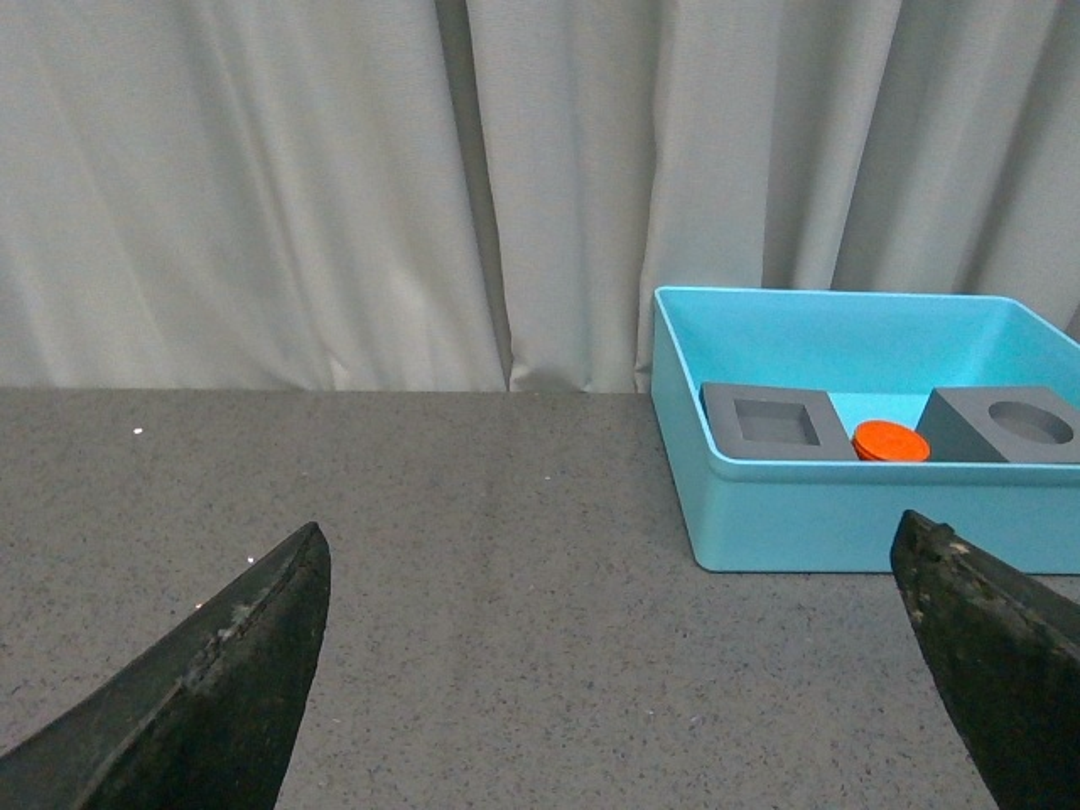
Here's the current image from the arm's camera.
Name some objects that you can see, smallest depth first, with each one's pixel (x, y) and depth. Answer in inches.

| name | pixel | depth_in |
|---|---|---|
| blue plastic bin | [907, 486] | 15.5 |
| gray block square recess | [994, 424] | 18.0 |
| gray block square recess | [746, 422] | 18.3 |
| orange cylinder | [880, 439] | 18.4 |
| gray curtain | [326, 194] | 20.6 |

